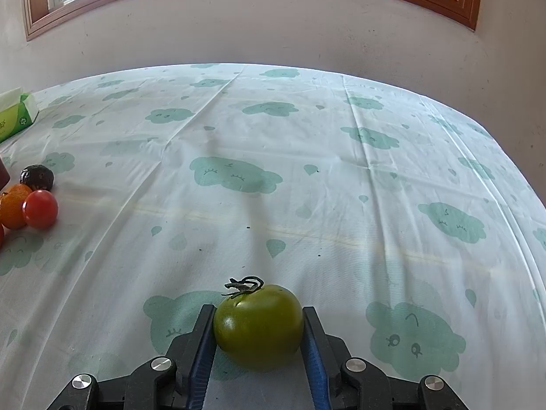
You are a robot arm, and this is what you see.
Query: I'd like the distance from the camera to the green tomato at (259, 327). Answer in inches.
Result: approx. 3.8 in
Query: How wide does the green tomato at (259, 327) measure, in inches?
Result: approx. 1.4 in
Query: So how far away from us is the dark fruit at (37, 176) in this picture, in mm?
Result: approx. 174 mm
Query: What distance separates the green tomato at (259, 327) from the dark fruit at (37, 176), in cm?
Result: approx. 22.7 cm
